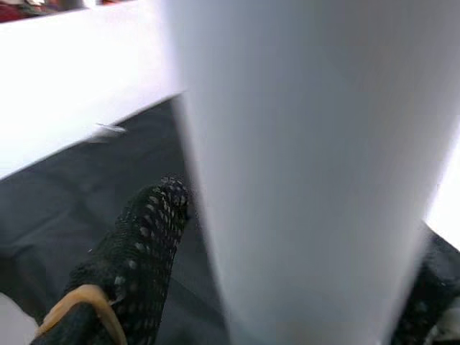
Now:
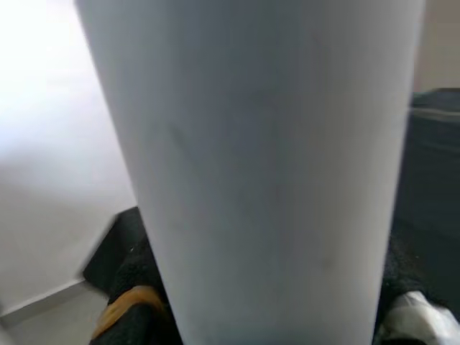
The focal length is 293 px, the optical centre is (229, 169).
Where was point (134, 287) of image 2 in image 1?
on the gripper
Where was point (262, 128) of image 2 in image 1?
out of view
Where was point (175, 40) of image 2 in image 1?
out of view
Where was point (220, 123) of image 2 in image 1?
out of view
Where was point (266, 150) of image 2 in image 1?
out of view
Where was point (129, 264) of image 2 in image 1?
on the gripper
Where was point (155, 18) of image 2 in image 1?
out of view
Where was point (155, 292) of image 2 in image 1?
on the gripper
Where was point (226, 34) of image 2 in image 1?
out of view
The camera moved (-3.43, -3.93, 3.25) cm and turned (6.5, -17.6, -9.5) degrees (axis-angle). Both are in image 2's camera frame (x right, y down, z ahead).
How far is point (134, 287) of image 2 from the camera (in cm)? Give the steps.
In image 1: it moves with the camera, so can't triangulate
Depth by eye ~ 6.2 cm
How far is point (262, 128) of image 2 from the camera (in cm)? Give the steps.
In image 1: out of view, so can't triangulate
Depth by eye ~ 4.2 cm
